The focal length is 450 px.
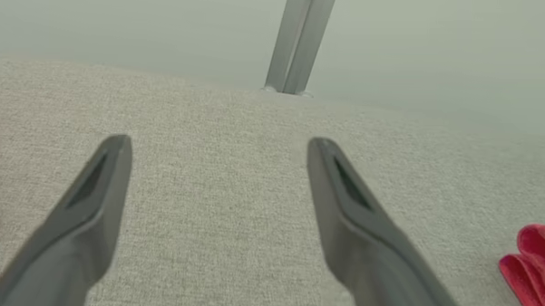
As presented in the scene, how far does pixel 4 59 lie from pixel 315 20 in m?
0.498

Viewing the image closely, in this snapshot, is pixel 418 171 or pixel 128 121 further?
pixel 418 171

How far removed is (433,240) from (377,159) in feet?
0.303

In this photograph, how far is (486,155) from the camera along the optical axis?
1.518 ft

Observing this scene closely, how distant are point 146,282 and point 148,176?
0.279 feet

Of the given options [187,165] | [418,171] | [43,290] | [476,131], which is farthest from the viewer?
[476,131]

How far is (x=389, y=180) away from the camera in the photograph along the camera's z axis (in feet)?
1.203

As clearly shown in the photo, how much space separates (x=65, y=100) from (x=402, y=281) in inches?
13.67

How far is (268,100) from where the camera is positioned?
449 mm

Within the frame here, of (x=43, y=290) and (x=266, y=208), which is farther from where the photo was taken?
(x=266, y=208)

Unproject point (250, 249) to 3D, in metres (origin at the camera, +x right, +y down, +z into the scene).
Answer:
(-0.013, 0.057, 0.267)

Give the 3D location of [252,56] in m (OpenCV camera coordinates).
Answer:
(-0.035, -0.168, 0.765)

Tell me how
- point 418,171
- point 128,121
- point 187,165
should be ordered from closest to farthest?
point 187,165, point 128,121, point 418,171

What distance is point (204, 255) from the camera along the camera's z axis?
253mm

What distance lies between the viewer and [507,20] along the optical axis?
0.791 m

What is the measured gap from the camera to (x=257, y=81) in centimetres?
79.2

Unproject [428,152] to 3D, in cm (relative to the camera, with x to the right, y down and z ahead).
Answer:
(14.0, -0.1, 43.1)

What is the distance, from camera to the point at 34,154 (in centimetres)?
28.5

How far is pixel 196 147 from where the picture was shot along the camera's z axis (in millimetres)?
338

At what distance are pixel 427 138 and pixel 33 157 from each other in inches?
14.26

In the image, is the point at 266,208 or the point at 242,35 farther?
the point at 242,35

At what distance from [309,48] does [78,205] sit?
0.730 m

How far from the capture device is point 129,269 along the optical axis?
232 mm
